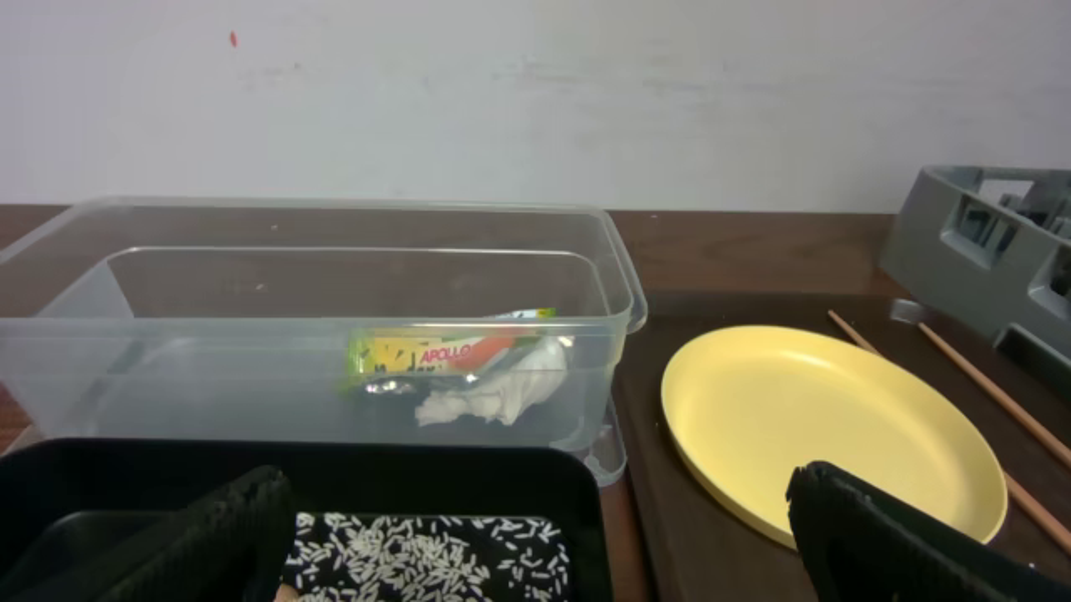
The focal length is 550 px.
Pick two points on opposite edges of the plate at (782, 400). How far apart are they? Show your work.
True size ≈ 17.5 cm
Edge pixels: (675, 440), (976, 430)
Size in the image = √((976 − 675)² + (440 − 430)²) = 301 px
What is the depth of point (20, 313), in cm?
26.8
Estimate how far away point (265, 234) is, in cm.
34.7
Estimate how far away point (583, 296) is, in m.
0.365
